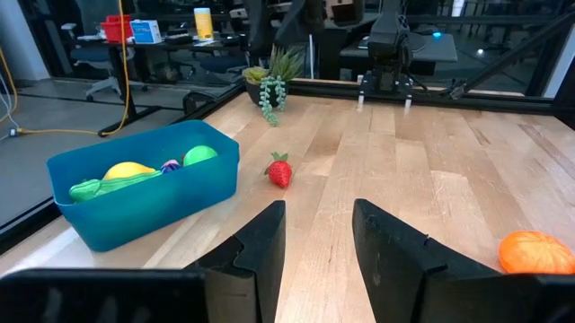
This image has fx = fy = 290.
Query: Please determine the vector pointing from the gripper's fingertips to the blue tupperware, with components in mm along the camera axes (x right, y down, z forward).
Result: (-176, 31, 170)
